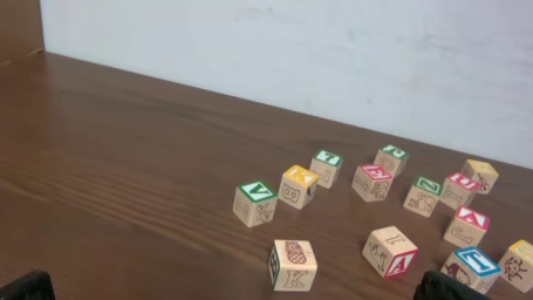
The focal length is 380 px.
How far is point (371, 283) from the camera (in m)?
0.328
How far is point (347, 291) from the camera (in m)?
0.317
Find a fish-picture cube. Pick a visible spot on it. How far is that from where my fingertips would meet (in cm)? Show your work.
Where the fingertips would meet: at (228, 293), depth ≈ 9.5 cm
Fish-picture cube: at (293, 265), depth ≈ 29.2 cm
Forward = object depth - fingertip depth = 29.2 - 9.5 = 19.7 cm
Right of the fingertips ≈ 4.8 cm
Down from the fingertips ≈ 4.8 cm
Distance = √(forward² + right² + down²) = √(19.7² + 4.8² + 4.8²) = 20.8 cm
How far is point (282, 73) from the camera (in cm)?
60.4
